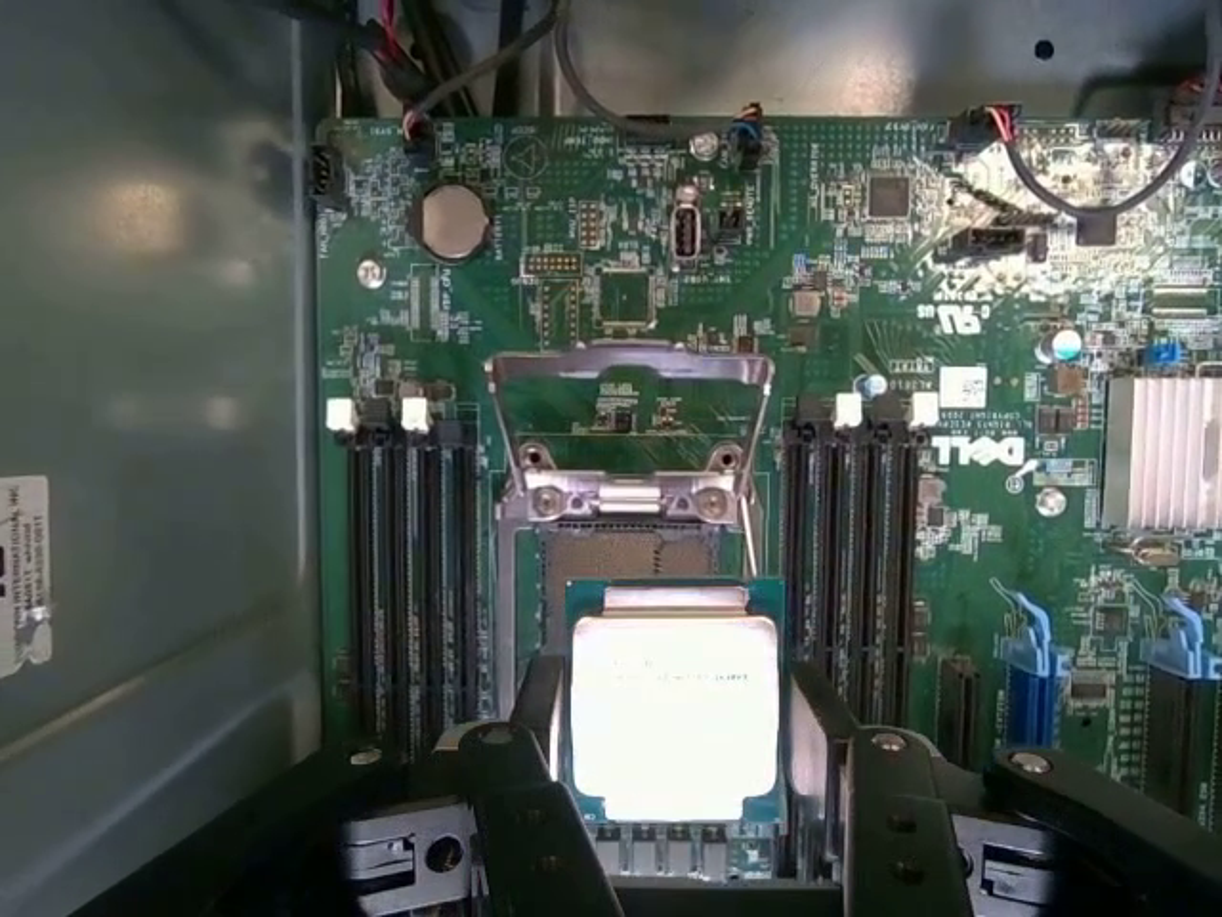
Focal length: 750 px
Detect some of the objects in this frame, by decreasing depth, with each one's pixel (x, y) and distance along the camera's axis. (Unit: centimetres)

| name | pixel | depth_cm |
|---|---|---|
| black memory slot | [430, 602] | 21.7 |
| black memory slot | [463, 543] | 21.5 |
| black memory slot | [382, 499] | 21.4 |
| black memory slot | [894, 661] | 21.4 |
| black memory slot | [396, 463] | 21.2 |
| black memory slot | [361, 463] | 21.2 |
| green motherboard | [970, 425] | 21.2 |
| black memory slot | [831, 526] | 21.2 |
| metal CPU socket bracket | [537, 493] | 21.1 |
| black memory slot | [867, 484] | 21.0 |
| black memory slot | [799, 451] | 20.9 |
| black memory slot | [1179, 711] | 20.7 |
| blue connector | [1159, 352] | 20.2 |
| blue connector | [1180, 652] | 20.1 |
| blue connector | [1037, 669] | 20.0 |
| silver heatsink | [1163, 436] | 19.9 |

